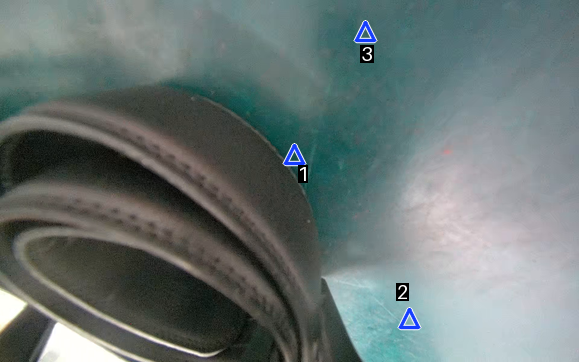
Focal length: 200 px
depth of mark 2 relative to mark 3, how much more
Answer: approx. 5.7 cm
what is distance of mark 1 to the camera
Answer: approx. 7.7 cm
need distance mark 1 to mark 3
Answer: approx. 4.1 cm
